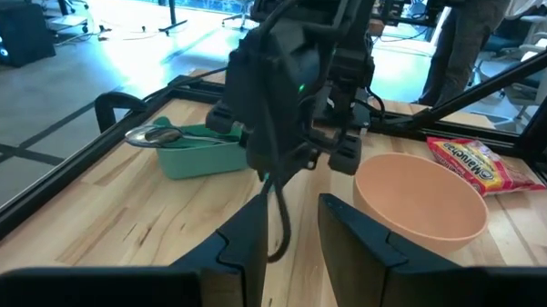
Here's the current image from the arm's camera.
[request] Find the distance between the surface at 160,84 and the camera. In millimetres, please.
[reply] Roughly 2806 mm
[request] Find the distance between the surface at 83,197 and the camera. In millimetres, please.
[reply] Roughly 387 mm
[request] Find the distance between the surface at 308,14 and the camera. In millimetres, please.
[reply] Roughly 238 mm
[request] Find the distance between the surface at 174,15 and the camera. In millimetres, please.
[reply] Roughly 4358 mm
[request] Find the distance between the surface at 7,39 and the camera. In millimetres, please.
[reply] Roughly 2747 mm
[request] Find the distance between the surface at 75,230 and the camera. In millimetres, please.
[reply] Roughly 344 mm
